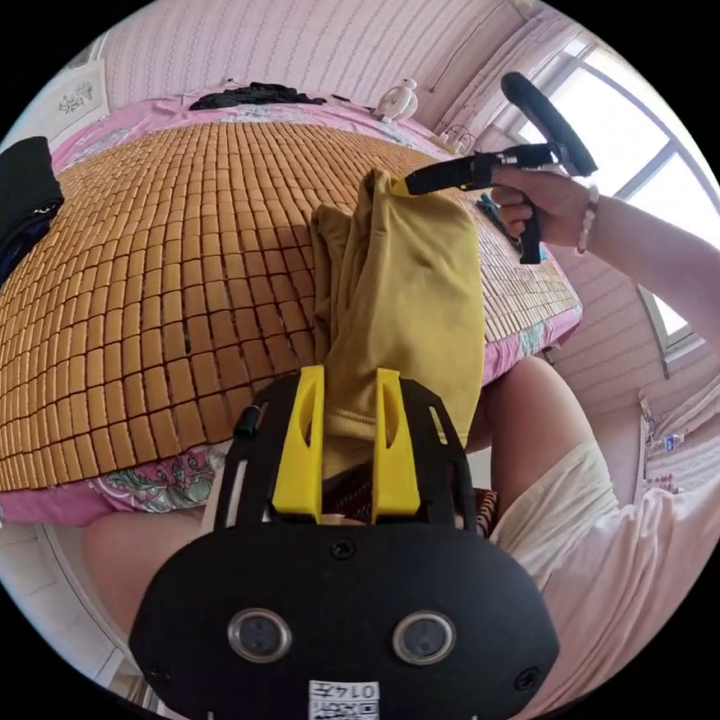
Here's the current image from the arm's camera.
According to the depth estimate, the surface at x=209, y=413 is 16.9 centimetres from the camera.
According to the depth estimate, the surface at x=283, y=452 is 7.3 centimetres from the camera.
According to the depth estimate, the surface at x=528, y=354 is 45.5 centimetres from the camera.
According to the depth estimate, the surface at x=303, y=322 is 23.7 centimetres from the camera.
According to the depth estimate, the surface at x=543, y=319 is 49.6 centimetres from the camera.
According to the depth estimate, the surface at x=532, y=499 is 22.0 centimetres from the camera.
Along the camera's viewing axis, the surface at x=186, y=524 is 15.7 centimetres out.
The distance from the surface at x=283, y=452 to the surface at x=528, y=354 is 56.8 centimetres.
